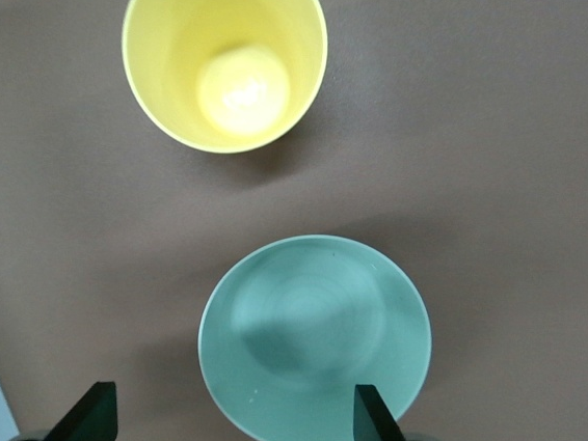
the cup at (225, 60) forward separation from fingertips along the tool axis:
5.7 cm
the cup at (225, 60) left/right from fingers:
left 0.9 cm
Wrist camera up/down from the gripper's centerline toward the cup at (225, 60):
up
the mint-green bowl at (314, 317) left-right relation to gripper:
right
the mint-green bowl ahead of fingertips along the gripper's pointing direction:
8.0 cm
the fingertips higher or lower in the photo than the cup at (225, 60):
lower
